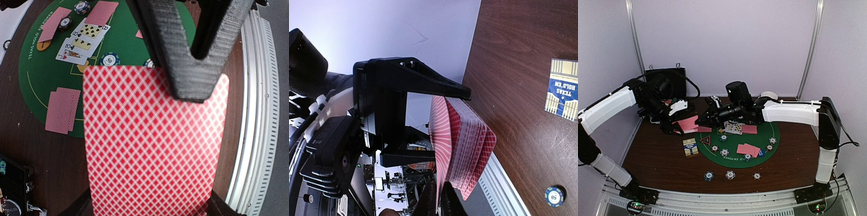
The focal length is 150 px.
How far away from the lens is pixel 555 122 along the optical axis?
0.691 feet

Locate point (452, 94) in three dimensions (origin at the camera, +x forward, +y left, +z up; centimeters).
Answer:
(12.1, -1.3, 1.0)

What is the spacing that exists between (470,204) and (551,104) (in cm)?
45.8

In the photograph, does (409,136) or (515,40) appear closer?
(409,136)

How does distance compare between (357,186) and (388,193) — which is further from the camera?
(357,186)

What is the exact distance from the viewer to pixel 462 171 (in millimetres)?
95

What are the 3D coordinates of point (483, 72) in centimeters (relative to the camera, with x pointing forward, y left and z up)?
(43.0, -14.2, 10.2)

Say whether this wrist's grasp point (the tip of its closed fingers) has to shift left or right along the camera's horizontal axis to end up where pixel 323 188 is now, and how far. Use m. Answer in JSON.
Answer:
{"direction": "left", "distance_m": 0.063}

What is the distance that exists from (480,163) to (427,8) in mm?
502

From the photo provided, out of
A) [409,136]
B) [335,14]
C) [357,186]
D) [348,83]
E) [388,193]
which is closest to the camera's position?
[348,83]

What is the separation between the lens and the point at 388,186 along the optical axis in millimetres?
3033

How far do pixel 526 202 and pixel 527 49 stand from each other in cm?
33.4

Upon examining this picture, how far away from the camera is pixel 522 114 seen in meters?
0.292

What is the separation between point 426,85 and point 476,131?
2.11 inches

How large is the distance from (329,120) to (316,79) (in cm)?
7.8

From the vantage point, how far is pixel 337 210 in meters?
2.982

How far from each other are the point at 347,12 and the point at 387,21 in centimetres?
14.6

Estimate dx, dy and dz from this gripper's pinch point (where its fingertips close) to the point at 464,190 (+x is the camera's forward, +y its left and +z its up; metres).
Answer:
(0.008, -0.020, -0.007)

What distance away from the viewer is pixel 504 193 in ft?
1.061

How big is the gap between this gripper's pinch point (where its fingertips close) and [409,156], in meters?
0.058

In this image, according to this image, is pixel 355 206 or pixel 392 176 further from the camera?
pixel 355 206

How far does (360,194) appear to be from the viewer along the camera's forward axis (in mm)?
3651

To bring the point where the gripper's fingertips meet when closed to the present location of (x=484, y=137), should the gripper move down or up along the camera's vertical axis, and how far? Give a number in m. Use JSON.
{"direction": "up", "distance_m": 0.036}

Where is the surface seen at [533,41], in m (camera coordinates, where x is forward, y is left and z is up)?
(0.246, -0.199, 0.133)

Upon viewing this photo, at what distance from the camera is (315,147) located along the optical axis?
59 millimetres

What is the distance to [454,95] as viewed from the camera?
0.400ft

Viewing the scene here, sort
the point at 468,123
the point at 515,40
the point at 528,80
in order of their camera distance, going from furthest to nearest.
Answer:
1. the point at 515,40
2. the point at 528,80
3. the point at 468,123
